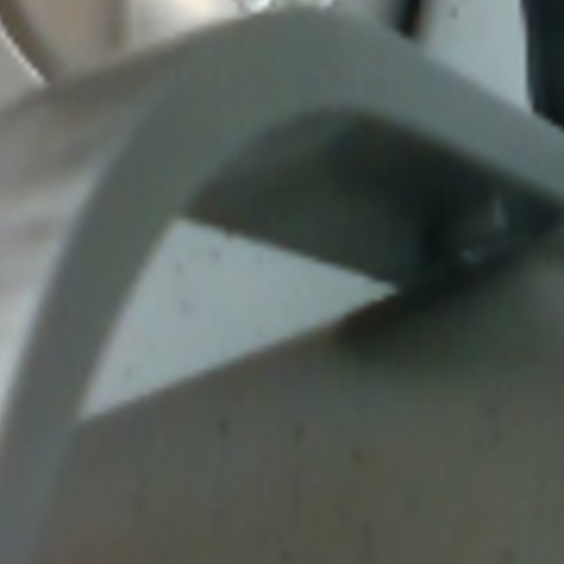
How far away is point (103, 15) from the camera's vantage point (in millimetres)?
418

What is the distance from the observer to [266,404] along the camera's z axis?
6.85 inches

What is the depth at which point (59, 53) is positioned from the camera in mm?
390

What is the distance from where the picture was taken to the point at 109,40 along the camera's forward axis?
418mm

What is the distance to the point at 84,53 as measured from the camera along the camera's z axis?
1.337 feet
